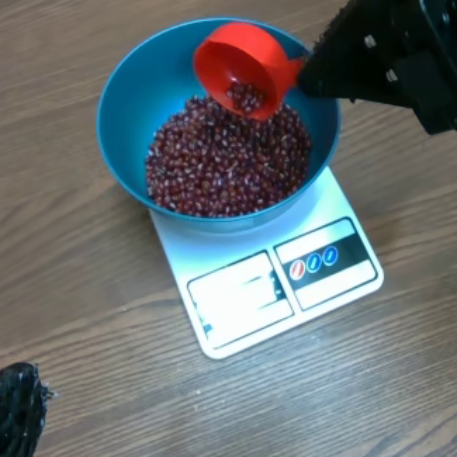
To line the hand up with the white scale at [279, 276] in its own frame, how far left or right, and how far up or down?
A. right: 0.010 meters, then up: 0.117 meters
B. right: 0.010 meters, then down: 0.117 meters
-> B
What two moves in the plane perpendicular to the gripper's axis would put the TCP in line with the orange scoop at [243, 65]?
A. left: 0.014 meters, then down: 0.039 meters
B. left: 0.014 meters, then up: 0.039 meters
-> B
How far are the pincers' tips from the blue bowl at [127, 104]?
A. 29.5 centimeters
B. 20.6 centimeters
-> A
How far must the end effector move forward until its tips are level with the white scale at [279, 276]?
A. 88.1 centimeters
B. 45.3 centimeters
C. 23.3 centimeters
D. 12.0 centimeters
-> C
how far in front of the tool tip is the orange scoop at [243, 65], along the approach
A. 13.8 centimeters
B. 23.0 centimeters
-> B
